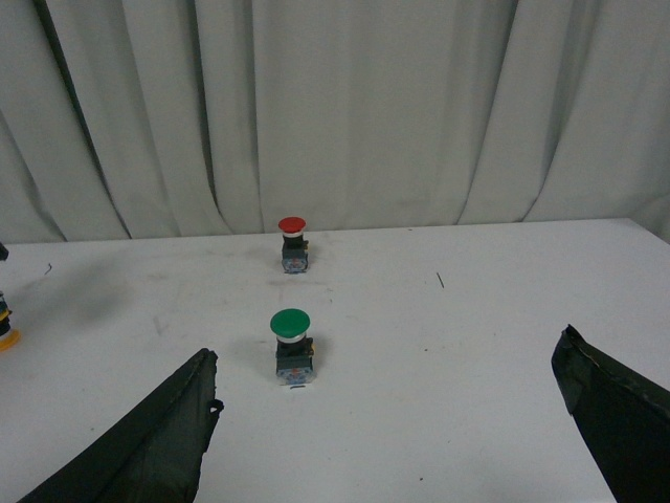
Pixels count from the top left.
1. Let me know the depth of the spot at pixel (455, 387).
42.4 centimeters, roughly.
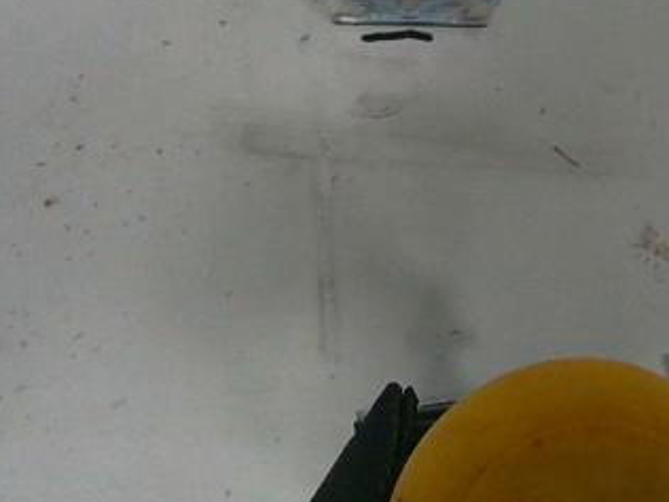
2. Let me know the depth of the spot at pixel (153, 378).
18.3 centimeters, roughly.
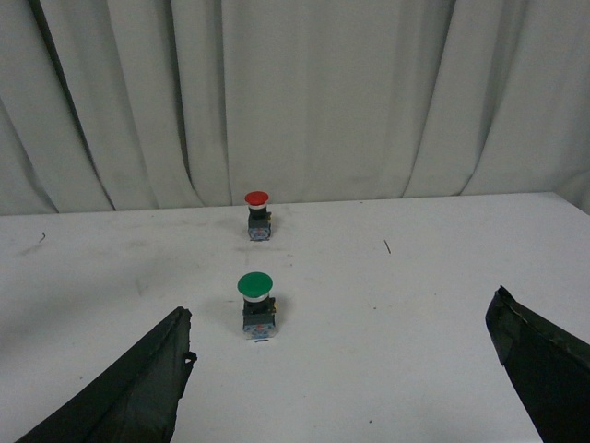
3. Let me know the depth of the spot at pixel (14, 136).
60.6 centimeters, roughly.
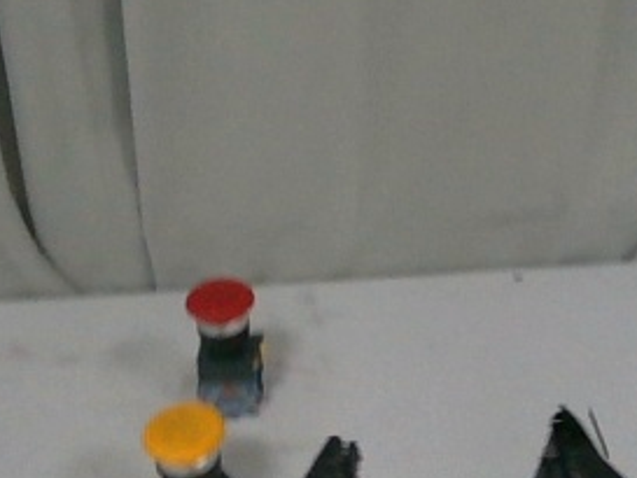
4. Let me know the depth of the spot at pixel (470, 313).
61.3 centimeters, roughly.
